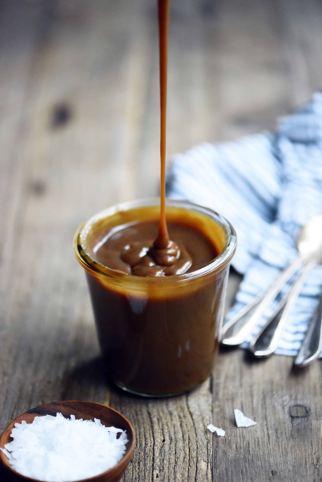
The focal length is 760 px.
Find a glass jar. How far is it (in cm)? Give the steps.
Location: (157, 307)
Edges: (153, 198), (160, 395)
Size in pixels = √((160 - 153)² + (395 - 198)²) = 197 px
Real size ≈ 11.0 cm
Distance = focal length × real size / size in pixels = 760 × 11.0 / 197 = 42.4 cm
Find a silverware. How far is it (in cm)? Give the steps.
Location: (279, 319)
Edges: (256, 355), (315, 257)
Size in pixels = √((315 - 256)² + (355 - 257)²) = 114 px
Real size ≈ 7.2 cm
Distance = focal length × real size / size in pixels = 760 × 7.2 / 114 = 48.0 cm
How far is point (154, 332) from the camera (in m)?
0.418
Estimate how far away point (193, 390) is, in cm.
44.8
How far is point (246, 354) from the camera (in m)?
0.470
